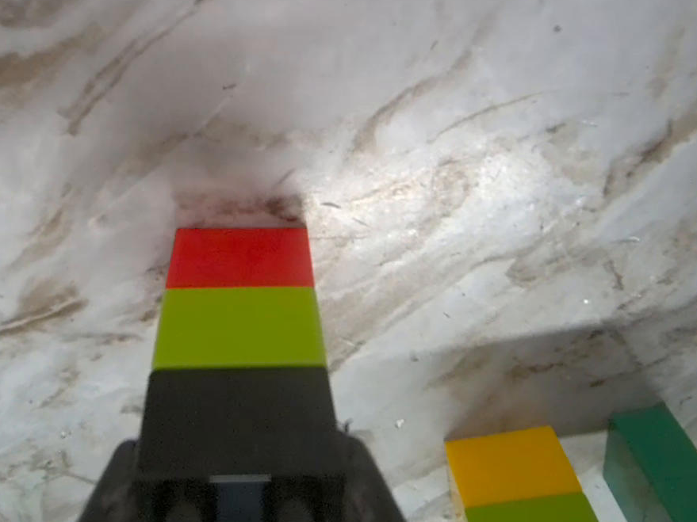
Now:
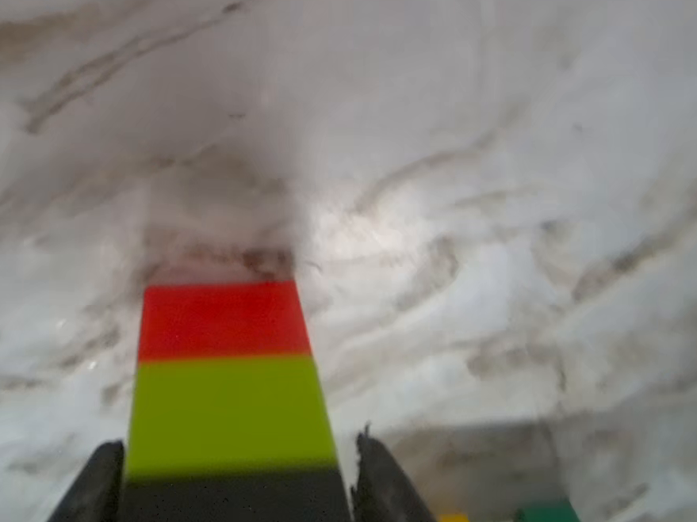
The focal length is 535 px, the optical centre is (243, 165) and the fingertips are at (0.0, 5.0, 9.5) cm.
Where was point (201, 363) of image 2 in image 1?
[212, 291]
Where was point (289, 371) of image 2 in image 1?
[287, 295]
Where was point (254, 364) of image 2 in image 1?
[257, 291]
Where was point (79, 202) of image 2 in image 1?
[122, 182]
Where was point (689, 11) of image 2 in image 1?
out of view
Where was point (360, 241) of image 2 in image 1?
[367, 175]
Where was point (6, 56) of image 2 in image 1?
[42, 79]
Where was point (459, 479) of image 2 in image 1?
[534, 391]
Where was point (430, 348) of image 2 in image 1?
[466, 265]
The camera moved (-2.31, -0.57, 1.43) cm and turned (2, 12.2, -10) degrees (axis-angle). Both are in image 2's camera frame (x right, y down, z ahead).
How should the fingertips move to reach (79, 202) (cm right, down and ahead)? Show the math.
In image 1: (122, 182)
Lens distortion: small
Corrected for the turn = (122, 182) rotated by (-2, -12.2, 10) degrees = (-8, 169)
Shift in x = -8 − 79 = -87 px
Pixels from centre = -8 − 243 = -251 px
Depth = (focal length × move right − pixels from centre × move ahead) ÷ shift = (535 × (-2.31) − (-251) × 1.43) ÷ (-87) = (-1235.85 − (-358.93)) ÷ (-87) = -876.92 ÷ (-87) = 10.1 cm
Right of the camera = (x − centre x) × depth ÷ focal length = (79 − 243) × 10.1 ÷ 535 = -3.1 cm
Down from the camera = (y − centre y) × depth ÷ focal length = (202 − 165) × 10.1 ÷ 535 = 0.7 cm
From the fingertips = (right, down, depth) − fingertips = (-3.1, 0.7, 10.1) − (0.0, 5.0, 9.5) = (-3.1, -4.3, 0.6) cm
Between the fingers? no
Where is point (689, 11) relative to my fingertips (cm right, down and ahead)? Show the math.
In image 1: out of view, so can't triangulate
Depth ≈ 9.4 cm
Right of the camera = (x − centre x) × depth ÷ focal length = (689 − 243) × 9.4 ÷ 535 = 7.8 cm
Down from the camera = (y − centre y) × depth ÷ focal length = (11 − 165) × 9.4 ÷ 535 = -2.7 cm
From the fingertips = (right, down, depth) − fingertips = (7.8, -2.7, 9.4) − (0.0, 5.0, 9.5) = (7.8, -7.7, -0.1) cm
Between the fingers? no
